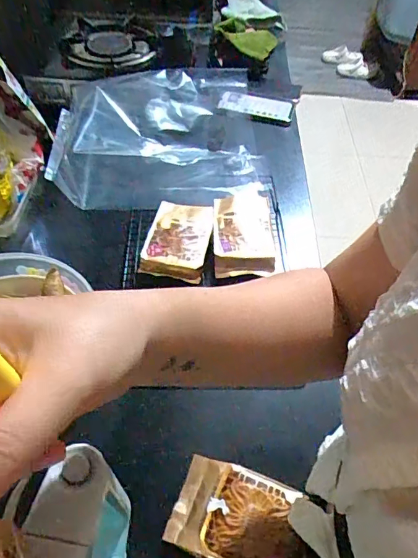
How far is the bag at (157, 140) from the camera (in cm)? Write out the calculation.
Edge pixels: (45, 173), (265, 159)
Physical size ≈ 39.3 cm
Apparent size = √((265 - 45)² + (173 - 159)²) = 220 px
Focal length ≈ 450 px
Distance from the camera = focal length · physical size / apparent size = 450 · 39.3 / 220 = 80.4 cm
